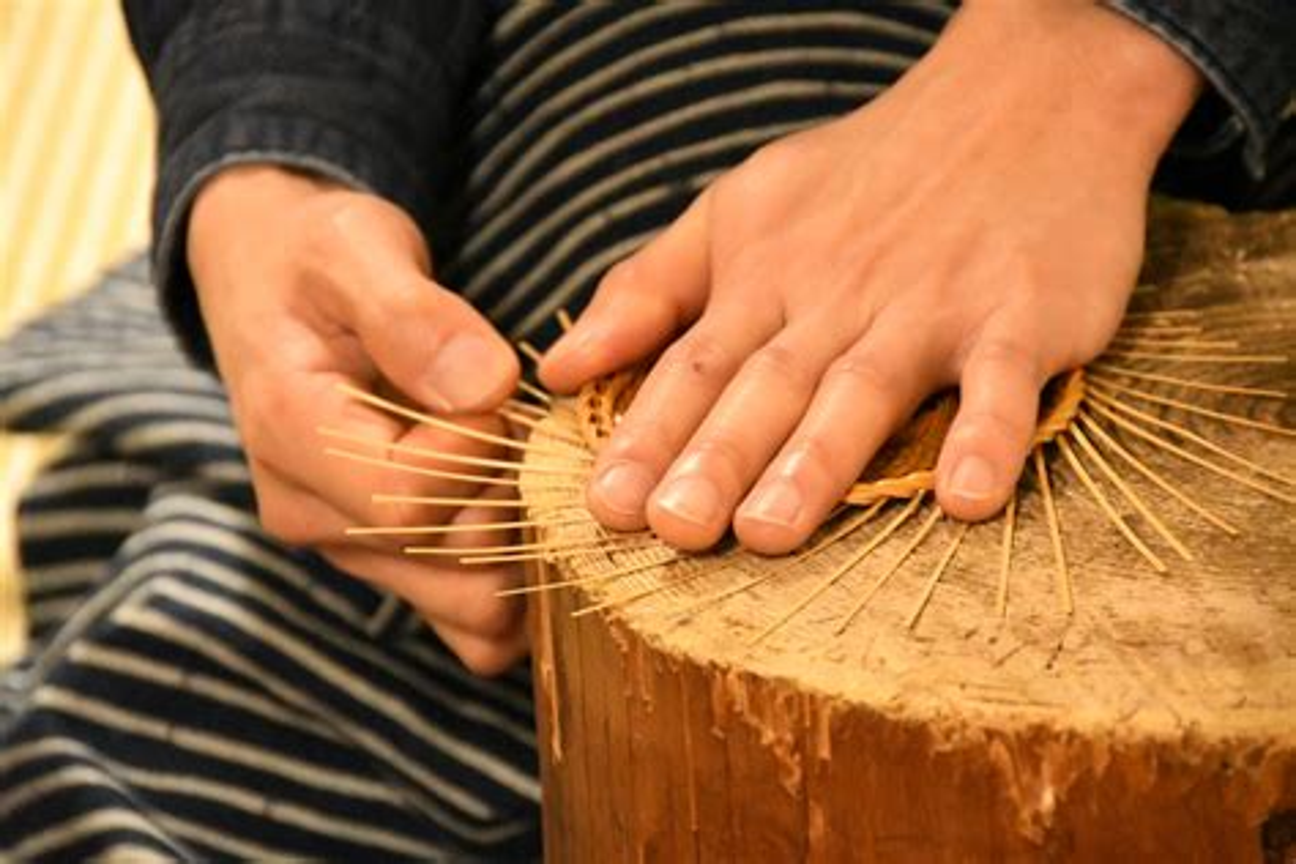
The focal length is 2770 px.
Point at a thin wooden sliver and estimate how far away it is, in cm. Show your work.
Position in the image: (444, 455)
Opposite edges: (318, 430), (583, 477)
Span in pixels = sqrt((583 - 318)^2 + (477 - 430)^2) = 269 px
Actual span ≈ 5.9 cm
Depth = focal length * actual span / span in pixels = 2770 * 5.9 / 269 = 60.8 cm
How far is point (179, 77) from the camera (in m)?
0.707
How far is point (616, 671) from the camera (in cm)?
54.0
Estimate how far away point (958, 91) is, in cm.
60.7
